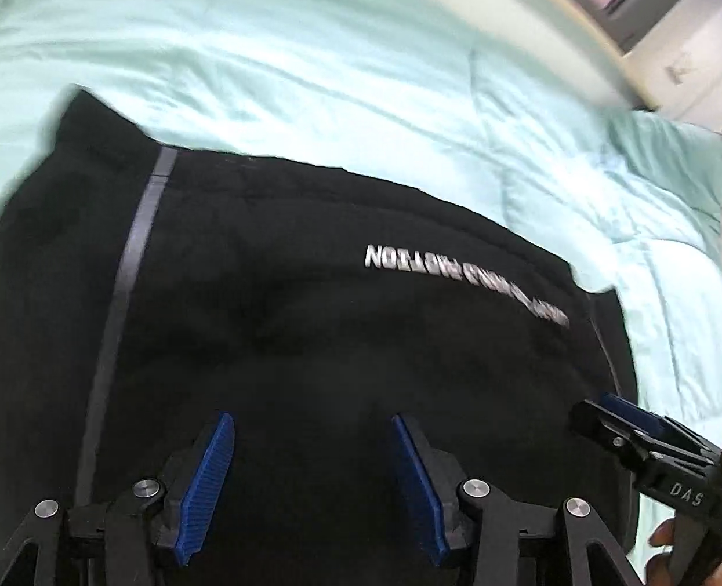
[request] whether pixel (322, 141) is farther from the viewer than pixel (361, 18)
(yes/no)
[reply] No.
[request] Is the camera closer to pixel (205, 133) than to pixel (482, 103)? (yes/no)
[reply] Yes.
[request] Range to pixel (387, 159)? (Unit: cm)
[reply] Seen from the camera, pixel (387, 159) lies at a depth of 31.6 cm.
